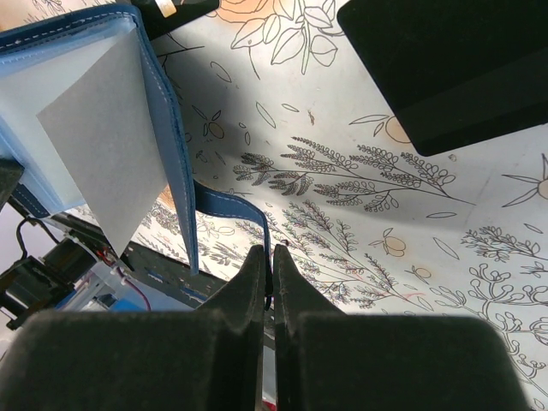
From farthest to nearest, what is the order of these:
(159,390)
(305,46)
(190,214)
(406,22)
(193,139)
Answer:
1. (193,139)
2. (190,214)
3. (305,46)
4. (406,22)
5. (159,390)

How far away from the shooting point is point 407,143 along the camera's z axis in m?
0.11

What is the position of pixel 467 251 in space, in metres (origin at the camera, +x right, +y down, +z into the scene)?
(0.076, 0.017, 0.131)

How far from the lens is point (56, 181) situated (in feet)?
0.53

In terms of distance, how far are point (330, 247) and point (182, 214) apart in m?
0.08

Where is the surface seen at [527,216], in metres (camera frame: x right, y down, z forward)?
(0.082, 0.002, 0.107)

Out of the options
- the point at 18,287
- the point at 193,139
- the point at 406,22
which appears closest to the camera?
the point at 406,22

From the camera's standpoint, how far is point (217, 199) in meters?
0.16

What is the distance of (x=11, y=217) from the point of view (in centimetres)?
71.1

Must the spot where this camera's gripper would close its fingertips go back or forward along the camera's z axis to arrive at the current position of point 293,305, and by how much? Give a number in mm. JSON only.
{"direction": "back", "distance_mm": 68}

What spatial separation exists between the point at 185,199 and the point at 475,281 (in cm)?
12.5

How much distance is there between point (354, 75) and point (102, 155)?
0.10 meters

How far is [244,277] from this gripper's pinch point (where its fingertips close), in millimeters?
48

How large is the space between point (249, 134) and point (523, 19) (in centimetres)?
10.3

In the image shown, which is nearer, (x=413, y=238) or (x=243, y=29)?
(x=243, y=29)

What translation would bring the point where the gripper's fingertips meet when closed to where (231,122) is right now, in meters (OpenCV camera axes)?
(-0.018, -0.059, 0.004)

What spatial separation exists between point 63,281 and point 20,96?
0.46 meters

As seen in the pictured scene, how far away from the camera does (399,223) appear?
5.53 inches

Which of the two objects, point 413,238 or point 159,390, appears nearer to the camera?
point 159,390

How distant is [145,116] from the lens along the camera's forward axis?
0.15m

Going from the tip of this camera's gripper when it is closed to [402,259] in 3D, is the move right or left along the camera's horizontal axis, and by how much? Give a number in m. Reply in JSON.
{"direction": "right", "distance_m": 0.061}

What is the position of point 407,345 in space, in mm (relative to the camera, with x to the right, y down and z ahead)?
(12, 13, 31)

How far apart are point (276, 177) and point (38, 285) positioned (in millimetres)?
460

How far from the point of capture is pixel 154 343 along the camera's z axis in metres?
0.03

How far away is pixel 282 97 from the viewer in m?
0.13

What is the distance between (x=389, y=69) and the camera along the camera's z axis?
9.8cm
